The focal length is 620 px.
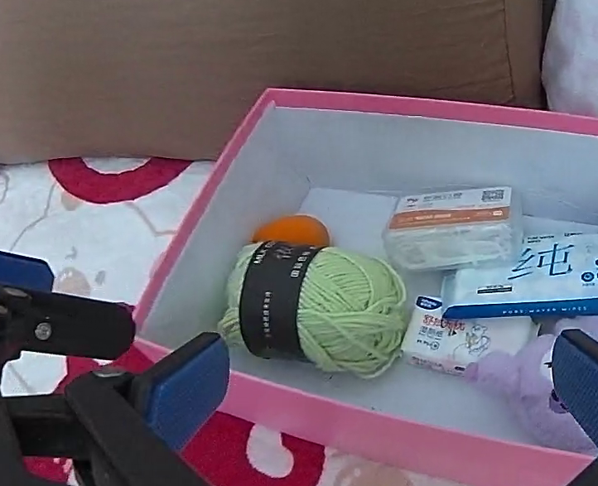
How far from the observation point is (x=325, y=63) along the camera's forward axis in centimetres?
41.0

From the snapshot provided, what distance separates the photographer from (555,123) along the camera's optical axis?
34.5 cm

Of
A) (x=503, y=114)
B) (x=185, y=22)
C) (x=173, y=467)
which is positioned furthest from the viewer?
(x=185, y=22)

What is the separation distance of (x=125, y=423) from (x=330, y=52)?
1.180 ft

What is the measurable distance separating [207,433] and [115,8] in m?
0.346

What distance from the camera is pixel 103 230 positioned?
55.7cm

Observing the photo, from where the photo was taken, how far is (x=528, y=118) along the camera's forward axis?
0.353 meters

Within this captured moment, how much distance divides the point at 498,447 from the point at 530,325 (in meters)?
0.130

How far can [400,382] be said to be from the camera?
0.389 meters

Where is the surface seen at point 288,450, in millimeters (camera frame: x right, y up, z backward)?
(-9, -137, -391)

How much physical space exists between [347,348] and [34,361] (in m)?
0.293

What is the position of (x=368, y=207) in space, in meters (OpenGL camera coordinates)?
(0.055, 0.028, -0.484)

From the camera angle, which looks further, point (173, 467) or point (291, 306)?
point (291, 306)

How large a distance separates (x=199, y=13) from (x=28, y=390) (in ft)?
1.096

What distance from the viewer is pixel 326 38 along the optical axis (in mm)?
397

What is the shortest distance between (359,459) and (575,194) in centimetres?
22.8

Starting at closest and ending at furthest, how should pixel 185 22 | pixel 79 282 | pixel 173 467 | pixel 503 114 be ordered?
pixel 173 467 → pixel 503 114 → pixel 185 22 → pixel 79 282

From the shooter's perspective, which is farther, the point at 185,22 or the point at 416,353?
the point at 185,22

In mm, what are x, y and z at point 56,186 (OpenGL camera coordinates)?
(-258, 55, -616)

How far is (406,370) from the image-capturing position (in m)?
0.392

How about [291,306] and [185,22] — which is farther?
[185,22]

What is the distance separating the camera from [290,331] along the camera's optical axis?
369mm

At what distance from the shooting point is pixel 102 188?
0.592 m
